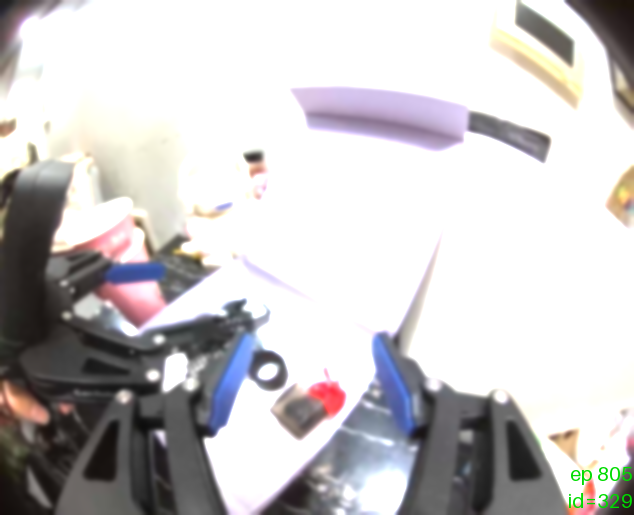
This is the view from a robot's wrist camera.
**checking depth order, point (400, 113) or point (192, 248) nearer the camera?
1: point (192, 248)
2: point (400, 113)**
2: point (400, 113)

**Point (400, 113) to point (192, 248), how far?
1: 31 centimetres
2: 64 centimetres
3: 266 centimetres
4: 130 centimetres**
1: 31 centimetres

